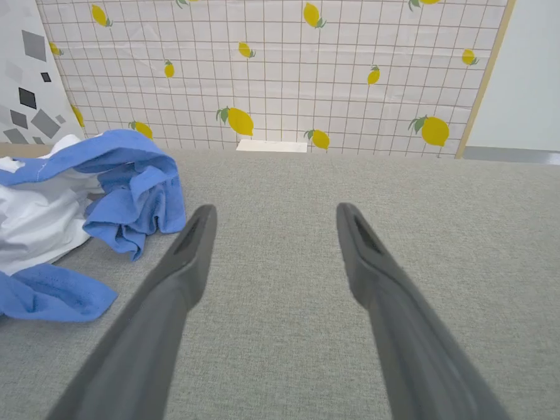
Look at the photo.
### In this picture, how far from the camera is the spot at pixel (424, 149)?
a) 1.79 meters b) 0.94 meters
b) 0.94 meters

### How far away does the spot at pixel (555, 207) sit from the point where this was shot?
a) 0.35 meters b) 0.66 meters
a) 0.35 meters

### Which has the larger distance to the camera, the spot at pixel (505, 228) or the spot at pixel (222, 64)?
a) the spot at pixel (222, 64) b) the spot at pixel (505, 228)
a) the spot at pixel (222, 64)

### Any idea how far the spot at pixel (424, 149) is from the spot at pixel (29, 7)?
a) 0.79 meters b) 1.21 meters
b) 1.21 meters

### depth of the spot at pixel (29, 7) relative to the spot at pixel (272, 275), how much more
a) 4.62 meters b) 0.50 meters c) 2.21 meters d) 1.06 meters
b) 0.50 meters

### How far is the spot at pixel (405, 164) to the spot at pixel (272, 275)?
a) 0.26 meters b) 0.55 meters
a) 0.26 meters

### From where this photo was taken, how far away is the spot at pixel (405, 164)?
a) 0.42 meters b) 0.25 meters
a) 0.42 meters

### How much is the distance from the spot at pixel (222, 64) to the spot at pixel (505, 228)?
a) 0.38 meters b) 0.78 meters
b) 0.78 meters

